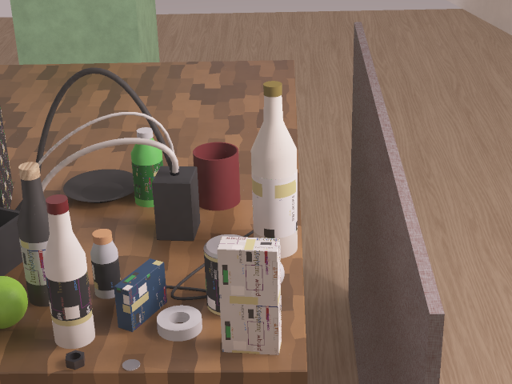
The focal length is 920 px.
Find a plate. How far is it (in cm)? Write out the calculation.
Position in the image: (100, 186)
Endpoints: (63, 190), (133, 183)
Apparent size = √((133 - 63)² + (190 - 183)²) = 70 px
True size ≈ 13.7 cm
Depth = focal length · true size / apparent size = 920 · 13.7 / 70 = 180.1 cm
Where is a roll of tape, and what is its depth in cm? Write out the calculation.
Position in the image: (182, 329)
Endpoints: (157, 323), (202, 323)
Apparent size = 202 - 157 = 45 px
True size ≈ 6.7 cm
Depth = focal length · true size / apparent size = 920 · 6.7 / 45 = 137.0 cm
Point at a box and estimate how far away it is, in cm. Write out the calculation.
Position in the image: (140, 294)
Endpoints: (117, 314), (164, 274)
Apparent size = √((164 - 117)² + (314 - 274)²) = 62 px
True size ≈ 9.9 cm
Depth = focal length · true size / apparent size = 920 · 9.9 / 62 = 146.9 cm
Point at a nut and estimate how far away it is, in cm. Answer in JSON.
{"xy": [75, 359], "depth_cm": 131.1}
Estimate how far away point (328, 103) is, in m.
4.416
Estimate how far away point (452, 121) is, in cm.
417.5
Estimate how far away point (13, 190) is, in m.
1.845
